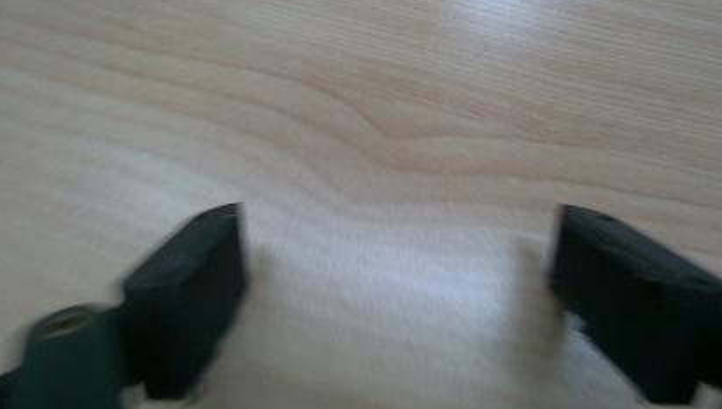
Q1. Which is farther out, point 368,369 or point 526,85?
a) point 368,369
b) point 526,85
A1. b

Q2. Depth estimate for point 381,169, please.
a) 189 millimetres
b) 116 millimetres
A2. b

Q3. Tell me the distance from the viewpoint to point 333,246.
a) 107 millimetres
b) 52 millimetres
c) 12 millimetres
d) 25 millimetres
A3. a

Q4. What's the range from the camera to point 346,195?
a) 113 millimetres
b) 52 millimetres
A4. a

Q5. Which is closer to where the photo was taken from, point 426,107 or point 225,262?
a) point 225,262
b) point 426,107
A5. a

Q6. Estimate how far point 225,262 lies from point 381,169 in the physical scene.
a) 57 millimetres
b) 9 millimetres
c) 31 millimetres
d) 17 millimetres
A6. a

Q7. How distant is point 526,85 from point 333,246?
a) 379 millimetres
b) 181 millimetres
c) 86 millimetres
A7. c

